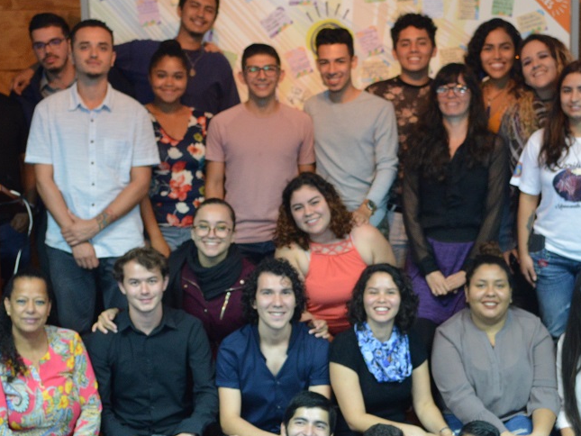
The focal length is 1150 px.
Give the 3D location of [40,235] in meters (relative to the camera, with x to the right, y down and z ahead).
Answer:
(-1.13, 0.08, 5.23)

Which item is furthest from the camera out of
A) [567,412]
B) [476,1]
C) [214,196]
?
[476,1]

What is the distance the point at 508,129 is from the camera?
15.8 ft

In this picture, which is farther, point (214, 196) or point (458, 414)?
point (214, 196)

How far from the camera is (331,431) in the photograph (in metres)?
3.86

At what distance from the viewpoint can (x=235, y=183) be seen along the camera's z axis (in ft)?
16.1

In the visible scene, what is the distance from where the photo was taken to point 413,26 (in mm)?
4974

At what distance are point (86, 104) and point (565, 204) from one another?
198 cm

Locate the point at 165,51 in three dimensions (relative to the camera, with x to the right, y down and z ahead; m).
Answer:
(-0.53, -0.71, 4.97)

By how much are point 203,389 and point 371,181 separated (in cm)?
124

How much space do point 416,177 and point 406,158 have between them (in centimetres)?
9

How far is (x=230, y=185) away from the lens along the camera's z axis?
493 centimetres

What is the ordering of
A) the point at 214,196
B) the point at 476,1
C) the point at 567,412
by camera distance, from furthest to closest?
1. the point at 476,1
2. the point at 214,196
3. the point at 567,412

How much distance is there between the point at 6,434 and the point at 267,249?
4.59 feet

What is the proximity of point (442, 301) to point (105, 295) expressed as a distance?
1.37 meters

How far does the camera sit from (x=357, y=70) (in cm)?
633

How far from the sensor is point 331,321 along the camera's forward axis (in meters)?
4.54

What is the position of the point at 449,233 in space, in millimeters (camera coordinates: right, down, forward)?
(657, 66, 4734)

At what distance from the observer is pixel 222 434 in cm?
437

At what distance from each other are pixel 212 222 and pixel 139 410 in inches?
30.1

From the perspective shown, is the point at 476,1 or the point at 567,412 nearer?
the point at 567,412

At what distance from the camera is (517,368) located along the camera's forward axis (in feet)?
13.8
